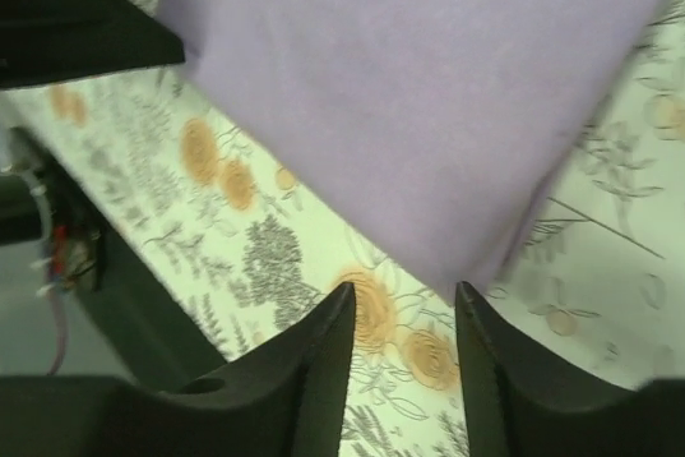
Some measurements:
how much further does the gripper need to advance to be level with the purple cloth at (421, 61)
Answer in inches.
3.4
How far does the purple cloth at (421, 61) sit to either side of the jaws? Answer in inches.
right 0.2
